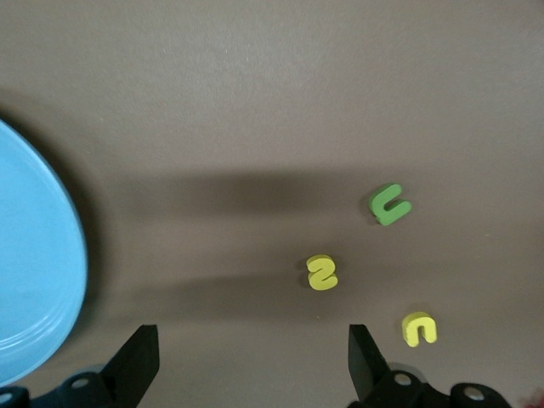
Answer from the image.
**Question:** i need the depth for the spot at pixel (227, 149)
**Answer:** 0.212 meters

**Question:** Can you tell if the spot at pixel (412, 189) is closer to the camera than the spot at pixel (46, 180)? True or false?
**Answer:** false

**Question:** What distance separates the spot at pixel (248, 354) from the camera?
**Answer:** 0.248 meters

**Question:** Depth of the spot at pixel (175, 317) from the viewer?
**Answer:** 0.237 meters

**Question:** How far is the spot at pixel (171, 189) located from the spot at pixel (175, 317)?
**Answer:** 0.094 meters

**Question:** i need the depth for the spot at pixel (171, 189)
**Answer:** 0.215 meters

**Question:** How far from the camera would you say the spot at pixel (115, 42) is?
**Answer:** 0.194 meters

